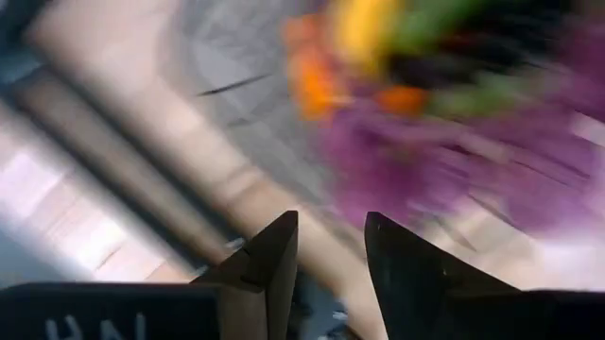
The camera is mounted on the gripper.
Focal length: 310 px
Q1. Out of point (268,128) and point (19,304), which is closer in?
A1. Point (19,304) is nearer.

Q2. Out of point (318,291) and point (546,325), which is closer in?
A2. Point (546,325) is nearer.

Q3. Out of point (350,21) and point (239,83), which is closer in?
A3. Point (350,21) is nearer.

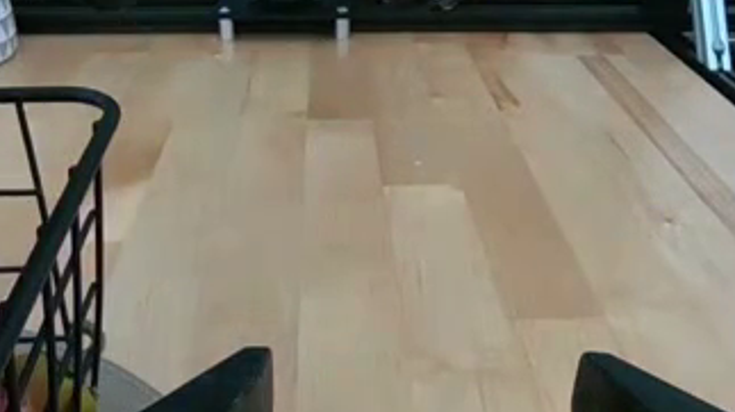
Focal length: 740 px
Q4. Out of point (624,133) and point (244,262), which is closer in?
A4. Point (244,262) is nearer.

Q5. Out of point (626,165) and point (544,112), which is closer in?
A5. Point (626,165) is nearer.

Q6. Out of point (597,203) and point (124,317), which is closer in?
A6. Point (124,317) is nearer.

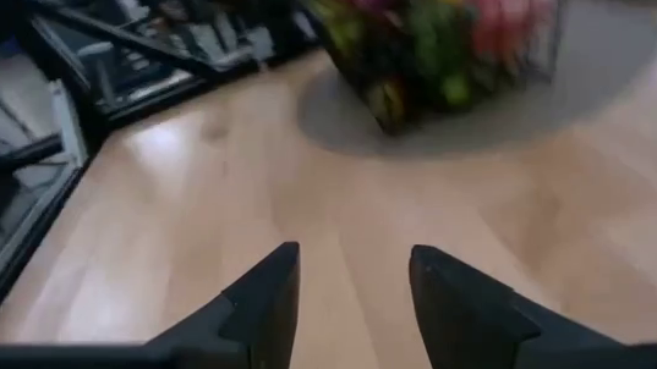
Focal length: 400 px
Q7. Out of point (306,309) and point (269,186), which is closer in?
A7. Point (306,309) is nearer.

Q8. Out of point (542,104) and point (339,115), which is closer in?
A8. Point (542,104) is nearer.

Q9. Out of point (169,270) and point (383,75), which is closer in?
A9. Point (169,270) is nearer.

